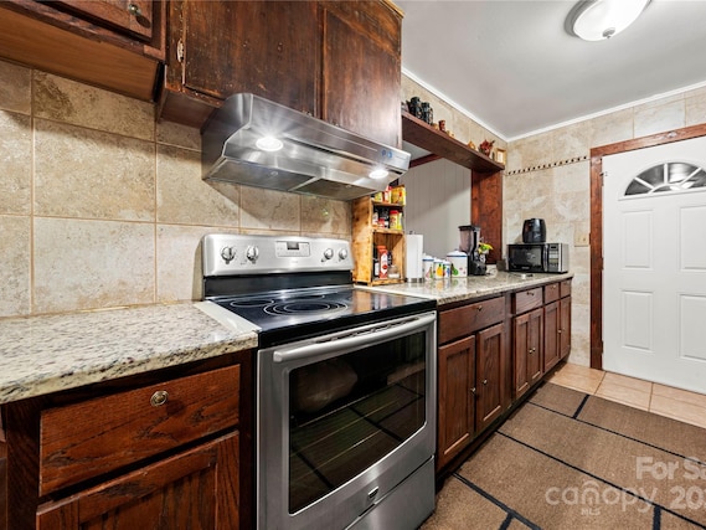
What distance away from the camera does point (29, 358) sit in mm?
585

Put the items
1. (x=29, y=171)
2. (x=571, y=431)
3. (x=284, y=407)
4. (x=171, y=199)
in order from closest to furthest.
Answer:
(x=284, y=407)
(x=29, y=171)
(x=171, y=199)
(x=571, y=431)

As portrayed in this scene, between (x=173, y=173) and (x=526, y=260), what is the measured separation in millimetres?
2877

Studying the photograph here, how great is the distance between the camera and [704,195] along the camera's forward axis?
209cm

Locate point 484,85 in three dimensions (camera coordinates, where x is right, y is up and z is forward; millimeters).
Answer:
(1022, 1388, 2232)

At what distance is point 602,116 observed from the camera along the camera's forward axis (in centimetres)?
257

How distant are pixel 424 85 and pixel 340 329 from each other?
2.16 m

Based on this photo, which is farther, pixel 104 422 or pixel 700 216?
pixel 700 216

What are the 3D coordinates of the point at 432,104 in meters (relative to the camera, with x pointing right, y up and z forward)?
(0.64, 1.28, 2.33)

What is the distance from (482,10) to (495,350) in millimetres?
1844

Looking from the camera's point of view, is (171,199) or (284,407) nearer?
(284,407)

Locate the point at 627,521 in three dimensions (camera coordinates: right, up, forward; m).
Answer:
(1.10, -1.03, 1.13)

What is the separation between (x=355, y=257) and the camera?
1.74 meters

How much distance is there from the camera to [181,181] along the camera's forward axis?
1220 mm

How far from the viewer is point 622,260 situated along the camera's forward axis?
97.5 inches

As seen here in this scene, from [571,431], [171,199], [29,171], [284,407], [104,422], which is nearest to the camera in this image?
[104,422]

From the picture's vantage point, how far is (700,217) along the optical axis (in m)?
2.11

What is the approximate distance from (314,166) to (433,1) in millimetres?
1163

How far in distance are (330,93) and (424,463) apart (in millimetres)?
1573

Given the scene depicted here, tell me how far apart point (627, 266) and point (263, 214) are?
3.01 metres

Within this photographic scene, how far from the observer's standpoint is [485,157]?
2.69 m

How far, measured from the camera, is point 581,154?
2688 mm

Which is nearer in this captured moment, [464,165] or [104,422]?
[104,422]
